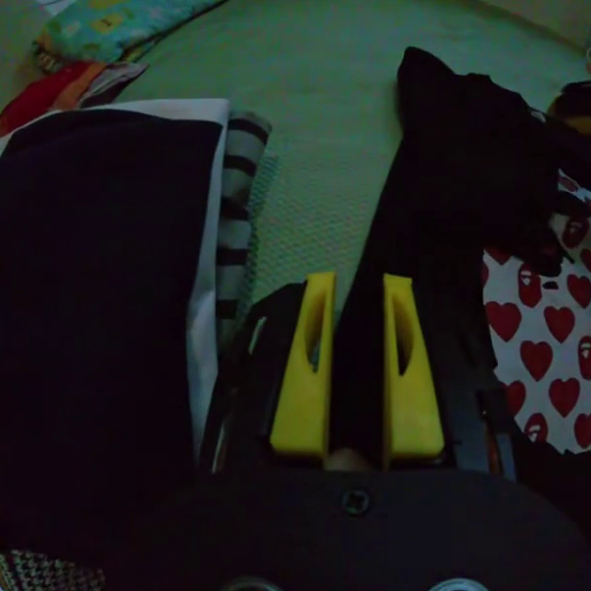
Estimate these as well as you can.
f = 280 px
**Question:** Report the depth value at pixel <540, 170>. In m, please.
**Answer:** 0.248 meters

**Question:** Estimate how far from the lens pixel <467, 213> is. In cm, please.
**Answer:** 26.2 centimeters

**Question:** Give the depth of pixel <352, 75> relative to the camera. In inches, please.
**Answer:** 15.4 inches

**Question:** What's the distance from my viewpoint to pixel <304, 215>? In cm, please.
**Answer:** 30.8 centimeters

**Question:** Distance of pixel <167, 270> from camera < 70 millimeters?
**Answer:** Nope

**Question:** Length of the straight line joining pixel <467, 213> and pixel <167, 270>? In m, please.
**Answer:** 0.303 meters

